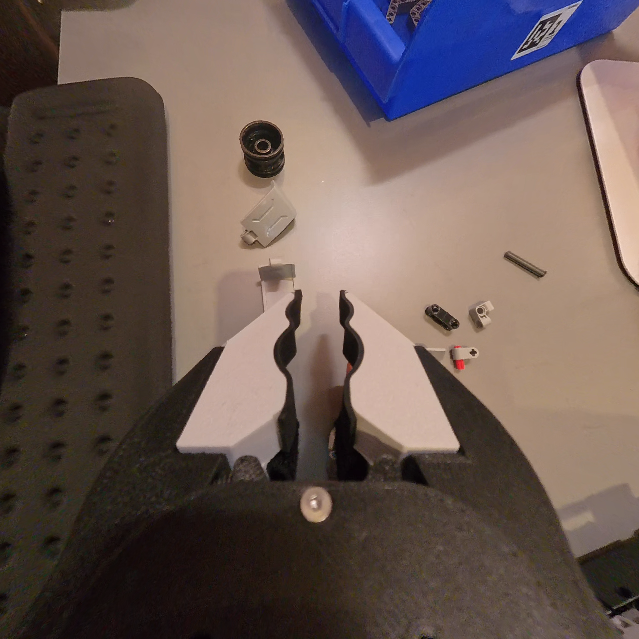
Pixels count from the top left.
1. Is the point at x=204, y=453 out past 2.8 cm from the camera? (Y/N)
Y
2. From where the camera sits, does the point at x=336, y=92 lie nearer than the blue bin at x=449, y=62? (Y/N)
N
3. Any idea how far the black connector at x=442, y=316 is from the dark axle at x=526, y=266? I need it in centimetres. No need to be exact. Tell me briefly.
Between the black connector at x=442, y=316 and the dark axle at x=526, y=266, the distance is 8 cm.
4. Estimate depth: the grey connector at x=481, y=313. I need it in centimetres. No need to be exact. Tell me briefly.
The distance from the camera to the grey connector at x=481, y=313 is 19 cm.
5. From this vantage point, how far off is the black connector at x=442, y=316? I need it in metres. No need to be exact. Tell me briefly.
From where the picture was taken, the black connector at x=442, y=316 is about 0.18 m away.
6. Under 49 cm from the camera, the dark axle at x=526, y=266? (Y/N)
Y
